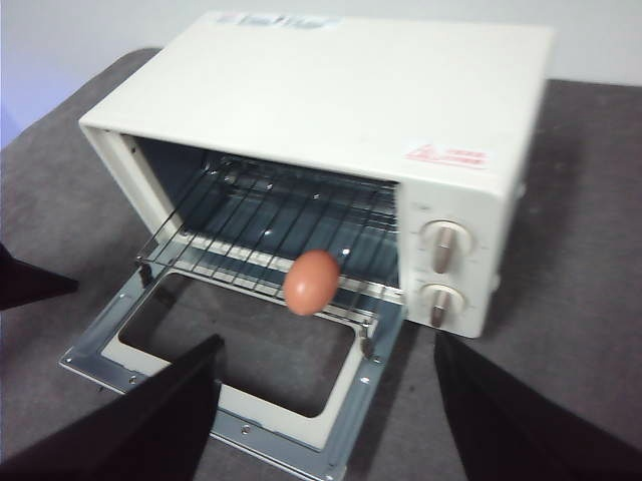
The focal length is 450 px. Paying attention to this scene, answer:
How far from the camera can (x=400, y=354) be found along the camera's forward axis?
0.427 m

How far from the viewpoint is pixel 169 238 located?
50.7 centimetres

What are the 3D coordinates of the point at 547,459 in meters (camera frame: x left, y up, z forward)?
(-0.033, -0.034, 0.070)

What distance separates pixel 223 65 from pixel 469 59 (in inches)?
8.52

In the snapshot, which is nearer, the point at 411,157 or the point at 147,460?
the point at 147,460

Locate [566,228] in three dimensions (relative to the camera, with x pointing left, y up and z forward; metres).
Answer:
(-0.257, 0.011, 0.492)

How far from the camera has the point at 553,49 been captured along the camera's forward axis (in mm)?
364

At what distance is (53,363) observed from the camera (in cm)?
48.2

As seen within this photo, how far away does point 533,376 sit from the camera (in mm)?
395

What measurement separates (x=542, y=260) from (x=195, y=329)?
37.1cm

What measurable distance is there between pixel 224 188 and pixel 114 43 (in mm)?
587

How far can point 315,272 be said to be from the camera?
37.5cm

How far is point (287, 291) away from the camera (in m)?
0.378

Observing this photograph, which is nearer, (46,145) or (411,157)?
(411,157)

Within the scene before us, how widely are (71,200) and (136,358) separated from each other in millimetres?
329

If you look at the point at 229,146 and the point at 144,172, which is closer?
the point at 229,146

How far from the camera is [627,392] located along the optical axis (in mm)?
374

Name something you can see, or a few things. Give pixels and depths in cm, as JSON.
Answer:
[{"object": "egg", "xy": [310, 284], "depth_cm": 37.0}, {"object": "oven", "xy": [331, 89], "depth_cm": 36.4}]
